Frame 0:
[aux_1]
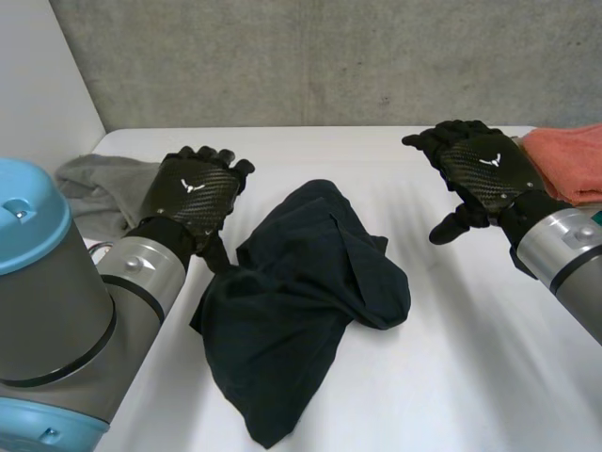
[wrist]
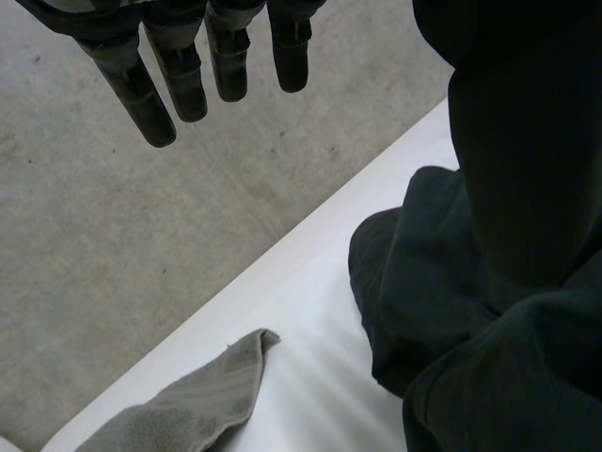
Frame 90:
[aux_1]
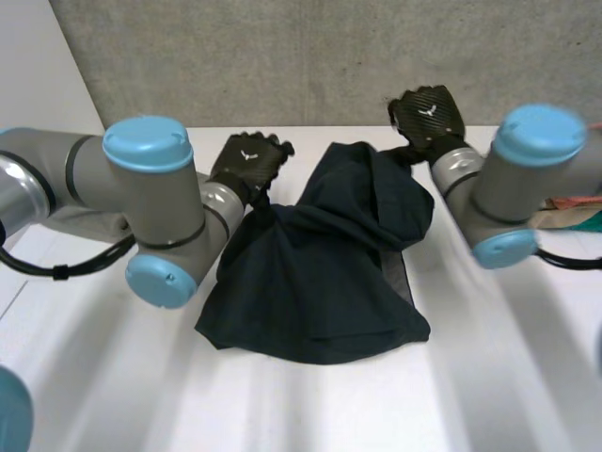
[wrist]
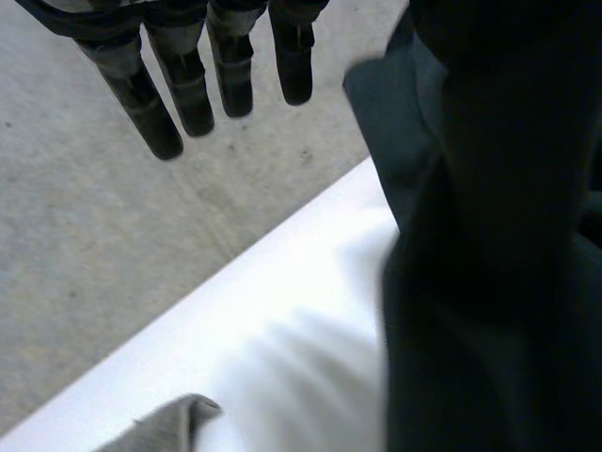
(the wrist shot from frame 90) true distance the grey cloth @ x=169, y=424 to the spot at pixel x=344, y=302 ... 165 millimeters
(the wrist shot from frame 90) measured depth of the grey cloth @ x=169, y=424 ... 258 millimeters
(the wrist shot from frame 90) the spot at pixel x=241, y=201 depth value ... 603 millimeters
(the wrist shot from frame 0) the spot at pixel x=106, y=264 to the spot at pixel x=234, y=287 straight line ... 225 millimeters
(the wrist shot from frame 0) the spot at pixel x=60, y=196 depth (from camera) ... 601 millimeters
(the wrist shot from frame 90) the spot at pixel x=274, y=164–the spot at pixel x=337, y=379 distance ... 436 millimeters
